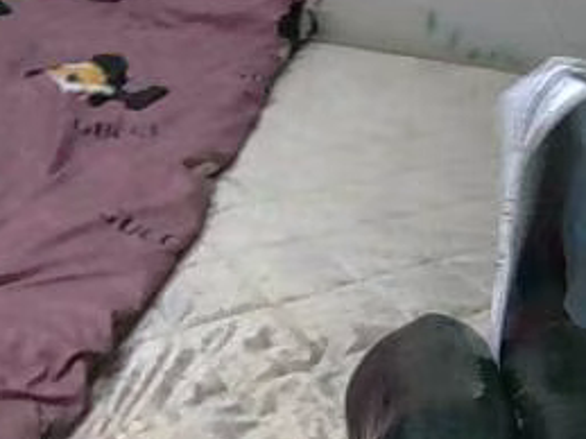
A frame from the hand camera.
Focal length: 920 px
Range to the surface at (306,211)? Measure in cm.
102.2 cm
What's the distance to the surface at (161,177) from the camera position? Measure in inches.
40.1 in
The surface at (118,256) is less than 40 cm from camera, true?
Nope
